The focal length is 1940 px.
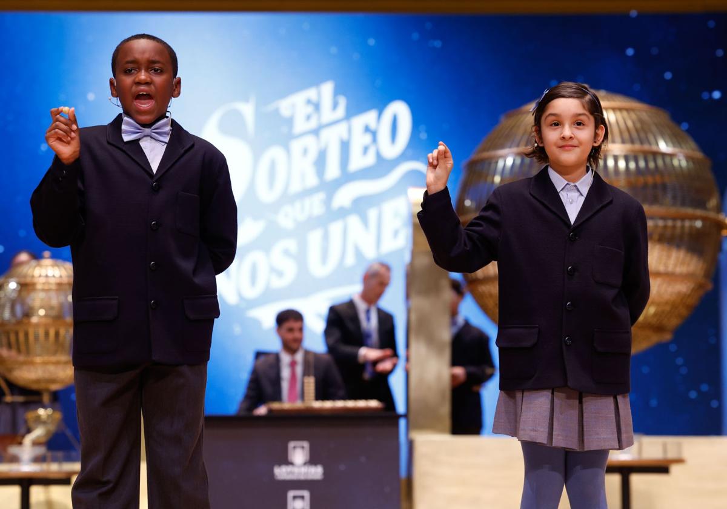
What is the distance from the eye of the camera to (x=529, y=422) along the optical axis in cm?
448

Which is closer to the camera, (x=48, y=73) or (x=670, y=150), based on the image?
(x=670, y=150)

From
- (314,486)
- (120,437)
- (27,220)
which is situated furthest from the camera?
(27,220)

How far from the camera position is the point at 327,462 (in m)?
7.20

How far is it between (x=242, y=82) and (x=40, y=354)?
249 inches

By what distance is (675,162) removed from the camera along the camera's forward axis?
805 cm

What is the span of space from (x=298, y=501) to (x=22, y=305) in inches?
77.5

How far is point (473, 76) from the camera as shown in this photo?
14672 millimetres

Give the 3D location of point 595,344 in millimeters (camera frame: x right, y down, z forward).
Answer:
(539, 209, 4512)

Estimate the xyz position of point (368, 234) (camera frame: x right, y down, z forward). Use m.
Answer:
(0.03, -0.15, 14.39)

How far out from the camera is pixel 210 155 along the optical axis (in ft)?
15.8

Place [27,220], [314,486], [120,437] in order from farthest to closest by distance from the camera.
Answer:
[27,220]
[314,486]
[120,437]

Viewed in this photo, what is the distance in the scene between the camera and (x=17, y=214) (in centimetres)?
1435

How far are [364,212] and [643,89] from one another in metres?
2.35

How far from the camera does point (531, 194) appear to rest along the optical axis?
479cm

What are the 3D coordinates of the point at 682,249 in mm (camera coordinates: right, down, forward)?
(1301, -21, 7914)

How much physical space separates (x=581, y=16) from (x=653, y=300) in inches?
285

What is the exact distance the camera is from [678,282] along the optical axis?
795 centimetres

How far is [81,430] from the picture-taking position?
14.8ft

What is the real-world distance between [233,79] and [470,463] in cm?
766

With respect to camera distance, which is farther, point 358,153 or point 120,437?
point 358,153

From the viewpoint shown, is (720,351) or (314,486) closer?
(314,486)

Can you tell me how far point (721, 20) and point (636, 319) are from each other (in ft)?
34.3
